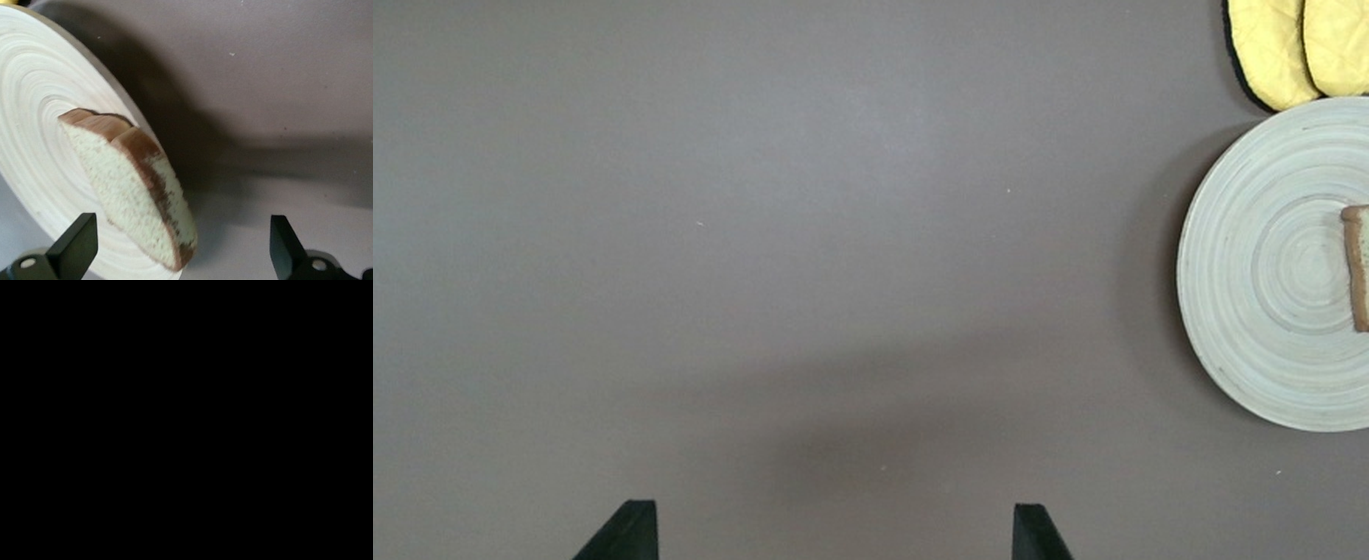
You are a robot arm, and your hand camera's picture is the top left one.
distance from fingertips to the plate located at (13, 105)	25 cm
